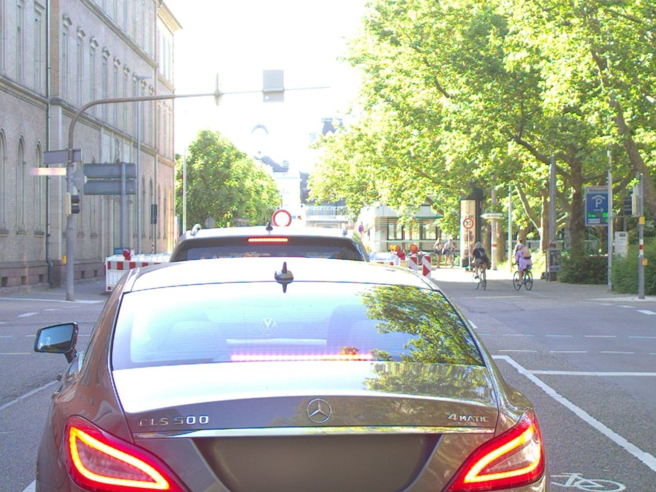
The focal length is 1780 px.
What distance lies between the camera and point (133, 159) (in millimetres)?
72496

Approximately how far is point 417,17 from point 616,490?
61.1m

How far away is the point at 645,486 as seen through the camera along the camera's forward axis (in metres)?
11.2

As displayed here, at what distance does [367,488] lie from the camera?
579 cm

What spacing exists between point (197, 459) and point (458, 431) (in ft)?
2.79

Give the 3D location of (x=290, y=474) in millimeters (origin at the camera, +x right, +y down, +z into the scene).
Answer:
(-121, 730, 5727)

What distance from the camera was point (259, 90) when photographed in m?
47.9

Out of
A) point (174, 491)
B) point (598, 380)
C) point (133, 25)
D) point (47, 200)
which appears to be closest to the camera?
point (174, 491)

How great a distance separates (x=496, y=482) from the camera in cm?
580

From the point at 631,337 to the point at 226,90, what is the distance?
2166 cm

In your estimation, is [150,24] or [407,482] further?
[150,24]

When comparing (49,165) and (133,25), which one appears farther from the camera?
(133,25)

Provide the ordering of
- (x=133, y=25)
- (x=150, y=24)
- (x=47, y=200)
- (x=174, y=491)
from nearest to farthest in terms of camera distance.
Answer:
1. (x=174, y=491)
2. (x=47, y=200)
3. (x=133, y=25)
4. (x=150, y=24)

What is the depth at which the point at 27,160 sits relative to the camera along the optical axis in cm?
5045

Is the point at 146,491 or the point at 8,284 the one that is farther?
the point at 8,284

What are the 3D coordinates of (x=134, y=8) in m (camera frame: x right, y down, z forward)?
(-7.87, -9.60, 72.67)

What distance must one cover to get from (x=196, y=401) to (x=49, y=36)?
1948 inches

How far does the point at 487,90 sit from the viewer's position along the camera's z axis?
224ft

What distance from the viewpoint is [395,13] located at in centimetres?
7095

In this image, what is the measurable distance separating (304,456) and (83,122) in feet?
176

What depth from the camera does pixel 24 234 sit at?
50.0m

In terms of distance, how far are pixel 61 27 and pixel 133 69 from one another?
1628 centimetres

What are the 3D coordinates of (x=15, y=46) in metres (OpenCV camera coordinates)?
(-8.69, -5.51, 49.69)
